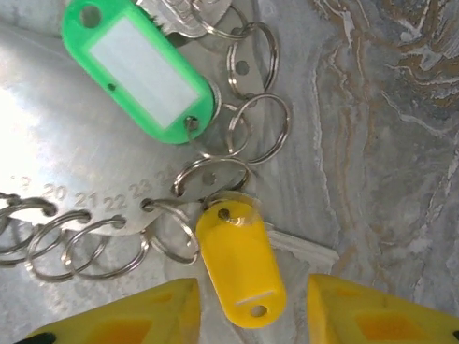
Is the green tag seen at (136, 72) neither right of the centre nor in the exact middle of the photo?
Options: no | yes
yes

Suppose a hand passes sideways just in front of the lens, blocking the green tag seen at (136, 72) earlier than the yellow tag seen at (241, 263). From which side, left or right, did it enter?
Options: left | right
left

